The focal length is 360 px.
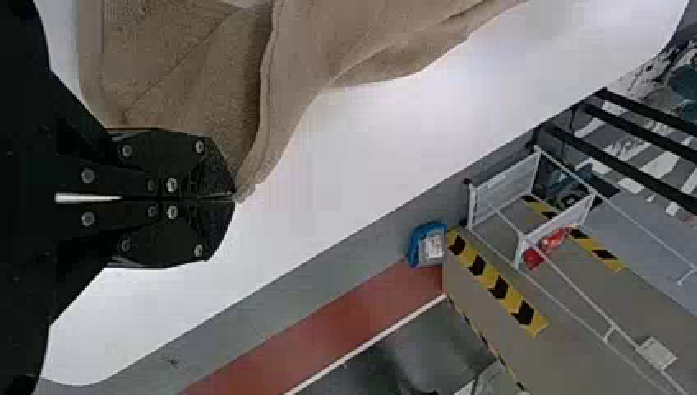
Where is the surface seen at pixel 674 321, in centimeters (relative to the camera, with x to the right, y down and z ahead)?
(165.0, 64.7, 182.3)

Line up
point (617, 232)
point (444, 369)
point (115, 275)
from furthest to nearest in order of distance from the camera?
point (444, 369)
point (617, 232)
point (115, 275)

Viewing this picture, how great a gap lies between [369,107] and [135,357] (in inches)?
18.89

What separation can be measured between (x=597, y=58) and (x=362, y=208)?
1.649ft

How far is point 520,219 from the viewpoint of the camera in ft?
7.853

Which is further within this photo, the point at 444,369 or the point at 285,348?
the point at 444,369

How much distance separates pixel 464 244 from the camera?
2351 mm

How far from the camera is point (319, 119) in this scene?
1.391 feet

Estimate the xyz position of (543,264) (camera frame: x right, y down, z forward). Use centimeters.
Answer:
(114.9, 41.4, 215.3)

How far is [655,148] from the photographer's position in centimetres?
348.5

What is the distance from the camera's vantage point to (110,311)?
439mm

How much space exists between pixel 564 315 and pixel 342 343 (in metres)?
1.523

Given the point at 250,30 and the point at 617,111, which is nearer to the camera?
the point at 250,30

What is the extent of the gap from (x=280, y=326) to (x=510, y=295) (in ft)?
4.520

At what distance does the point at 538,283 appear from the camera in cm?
207.8

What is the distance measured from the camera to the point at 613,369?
5.674 feet

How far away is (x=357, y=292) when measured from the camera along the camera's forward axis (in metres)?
2.347

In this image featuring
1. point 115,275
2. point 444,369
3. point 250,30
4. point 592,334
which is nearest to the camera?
point 250,30

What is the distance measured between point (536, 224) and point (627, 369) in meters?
0.914

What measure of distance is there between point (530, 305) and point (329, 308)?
119.4 centimetres

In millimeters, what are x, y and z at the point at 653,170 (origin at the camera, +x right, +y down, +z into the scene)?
(3281, -280, 3873)

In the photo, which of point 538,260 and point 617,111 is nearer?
point 538,260

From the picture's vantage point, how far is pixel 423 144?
1.770ft
